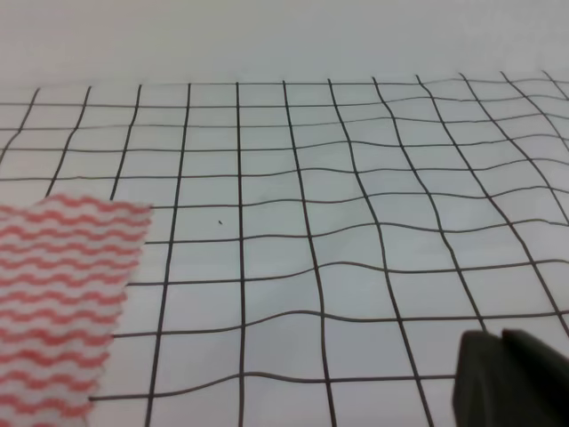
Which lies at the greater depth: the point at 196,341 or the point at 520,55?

The point at 520,55

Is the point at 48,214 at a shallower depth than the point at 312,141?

Yep

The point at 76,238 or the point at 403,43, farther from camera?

The point at 403,43

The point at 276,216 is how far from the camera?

Around 38.9 centimeters

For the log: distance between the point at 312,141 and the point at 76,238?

Around 21.3 centimeters

